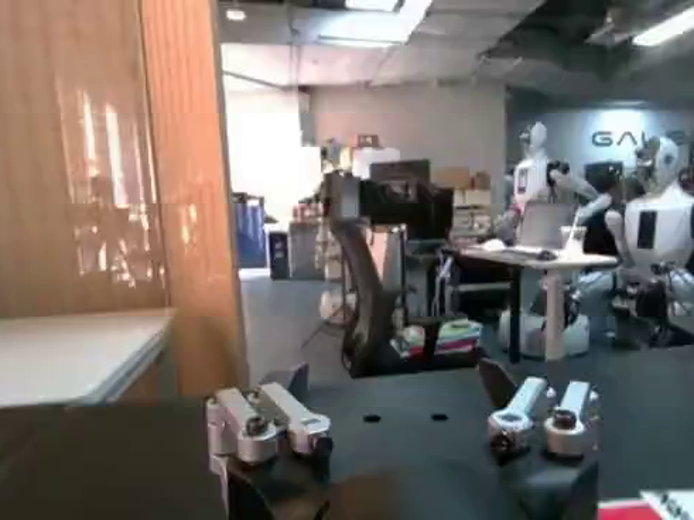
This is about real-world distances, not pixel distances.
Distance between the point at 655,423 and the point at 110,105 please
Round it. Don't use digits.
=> One hundred forty-four centimetres
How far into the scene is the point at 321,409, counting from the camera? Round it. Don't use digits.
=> Fifty-six centimetres
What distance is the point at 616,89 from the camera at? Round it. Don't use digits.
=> Five hundred seventy-six centimetres
